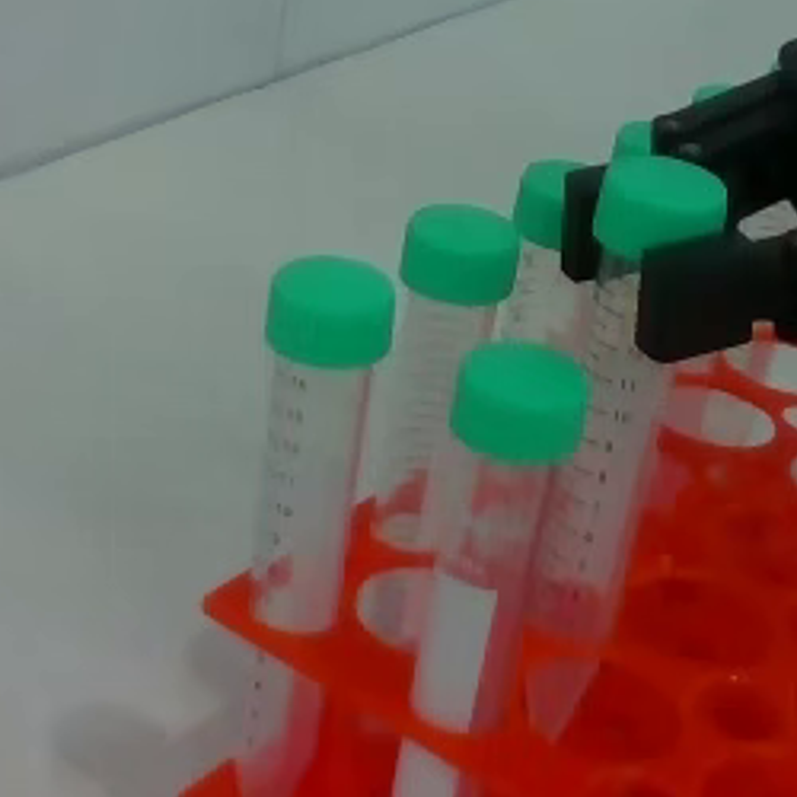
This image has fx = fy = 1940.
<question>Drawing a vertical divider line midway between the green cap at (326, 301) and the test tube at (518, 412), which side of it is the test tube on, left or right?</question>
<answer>Right.</answer>
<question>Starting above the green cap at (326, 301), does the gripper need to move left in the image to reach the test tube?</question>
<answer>No.</answer>
